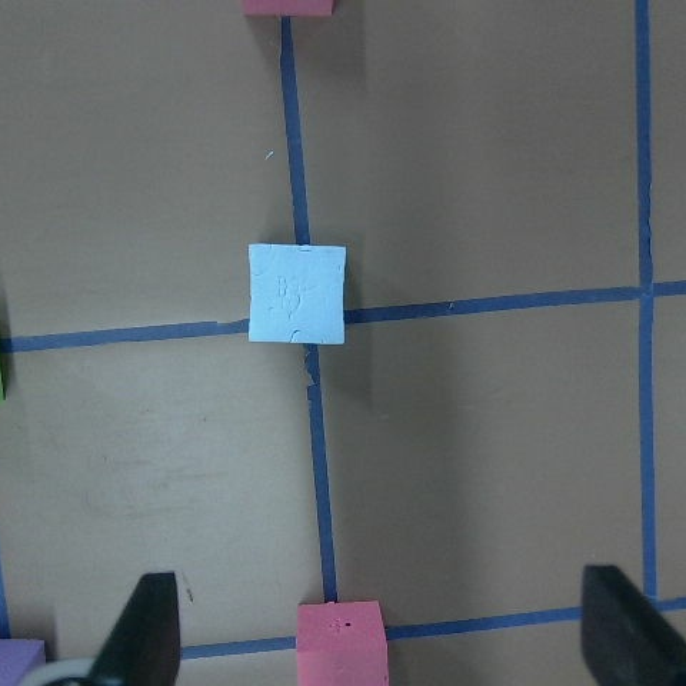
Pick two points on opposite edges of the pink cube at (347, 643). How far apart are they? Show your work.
Physical span ≈ 6.0 cm
Endpoints: (296, 643), (386, 643)
Span in the image = 386 - 296 = 90 px
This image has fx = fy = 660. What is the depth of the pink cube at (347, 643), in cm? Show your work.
Distance from the camera = focal length · physical span / span in the image = 660 · 6.0 / 90 = 44.0 cm
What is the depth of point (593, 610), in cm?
13.9
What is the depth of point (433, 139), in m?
0.46
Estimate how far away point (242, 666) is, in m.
0.50
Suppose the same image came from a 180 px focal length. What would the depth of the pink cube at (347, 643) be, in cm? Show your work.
Distance from the camera = focal length · physical span / span in the image = 180 · 6.0 / 90 = 12.0 cm
